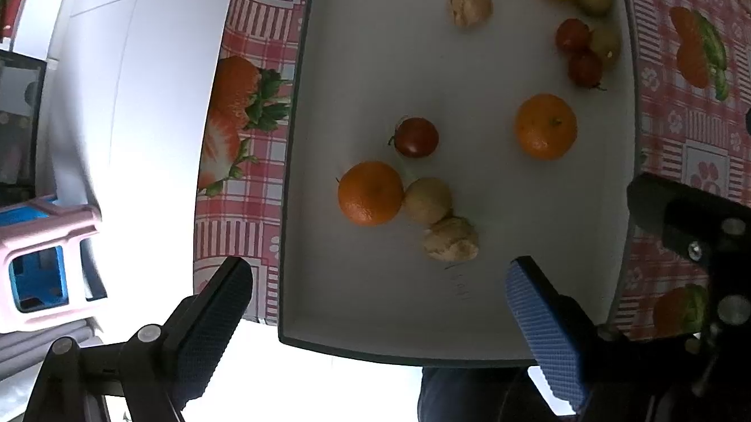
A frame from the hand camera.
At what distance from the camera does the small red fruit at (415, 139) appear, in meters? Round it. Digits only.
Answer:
0.19
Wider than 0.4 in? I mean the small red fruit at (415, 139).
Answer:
Yes.
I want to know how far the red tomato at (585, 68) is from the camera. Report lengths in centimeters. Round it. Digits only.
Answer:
18
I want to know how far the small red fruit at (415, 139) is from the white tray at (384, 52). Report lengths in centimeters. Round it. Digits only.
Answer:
6
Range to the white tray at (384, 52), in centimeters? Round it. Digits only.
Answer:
21
